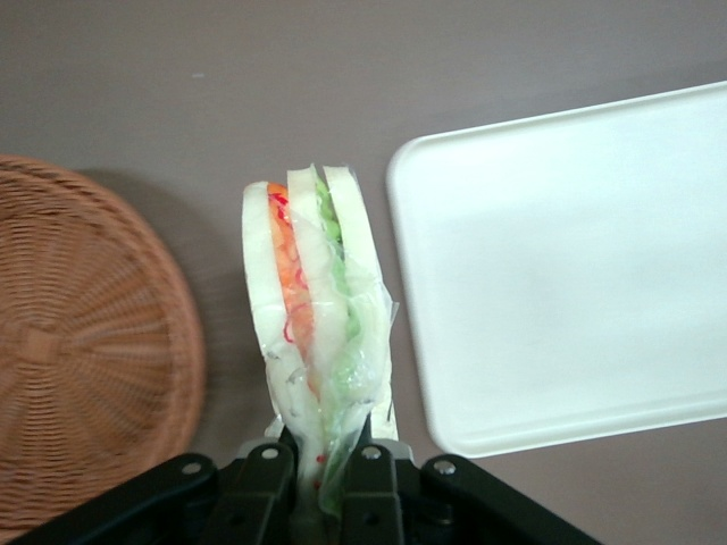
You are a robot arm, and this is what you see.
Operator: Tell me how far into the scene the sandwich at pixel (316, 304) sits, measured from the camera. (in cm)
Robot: 14.7 cm
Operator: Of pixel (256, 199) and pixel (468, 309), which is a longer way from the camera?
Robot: pixel (468, 309)
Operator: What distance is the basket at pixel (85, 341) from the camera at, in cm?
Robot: 35.8 cm
